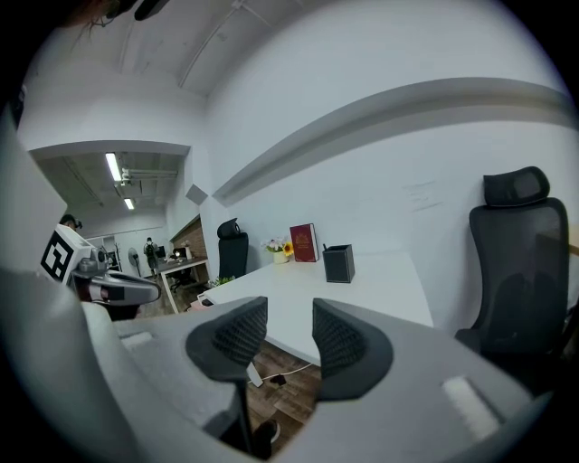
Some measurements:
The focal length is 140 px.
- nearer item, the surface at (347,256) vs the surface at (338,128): the surface at (347,256)
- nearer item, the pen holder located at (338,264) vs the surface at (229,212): the pen holder located at (338,264)
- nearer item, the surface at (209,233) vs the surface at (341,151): the surface at (341,151)
